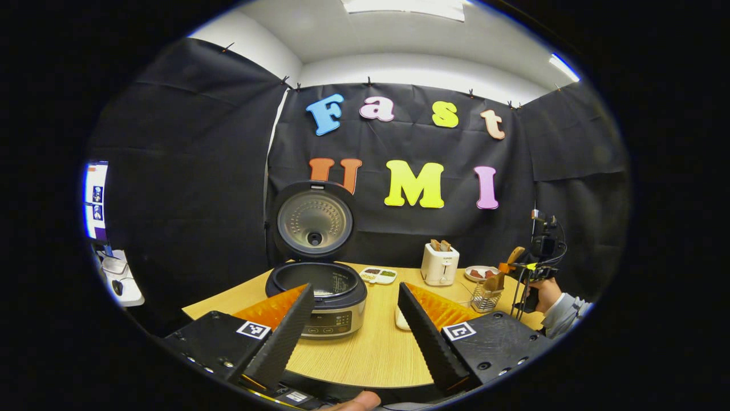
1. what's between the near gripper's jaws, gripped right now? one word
nothing
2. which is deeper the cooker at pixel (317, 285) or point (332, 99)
point (332, 99)
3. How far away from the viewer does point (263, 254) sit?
about 104.6 cm
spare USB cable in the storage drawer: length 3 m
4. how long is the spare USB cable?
3 m
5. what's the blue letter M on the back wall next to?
the M is yellow, not blue
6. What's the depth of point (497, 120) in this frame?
about 85.8 cm
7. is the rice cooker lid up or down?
up, it's open
